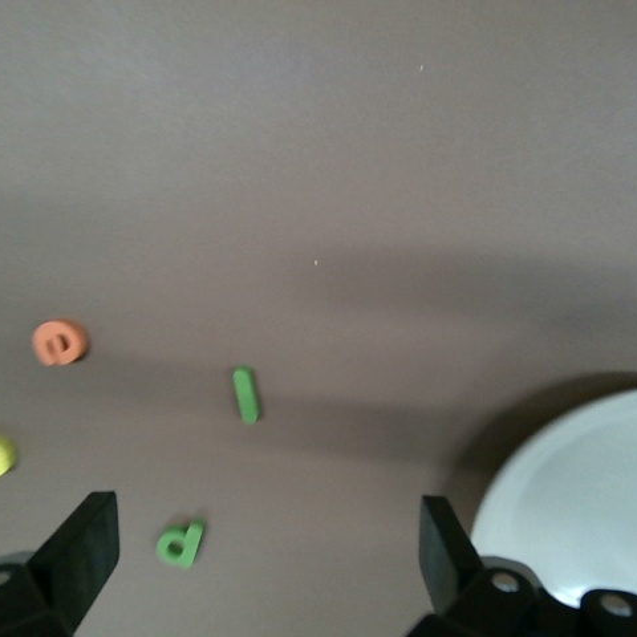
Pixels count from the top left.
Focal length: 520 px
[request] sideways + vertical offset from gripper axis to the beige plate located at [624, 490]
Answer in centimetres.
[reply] It's 19.0 centimetres right and 4.9 centimetres down.
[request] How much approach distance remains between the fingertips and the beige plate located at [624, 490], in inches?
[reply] Roughly 4.5 inches.
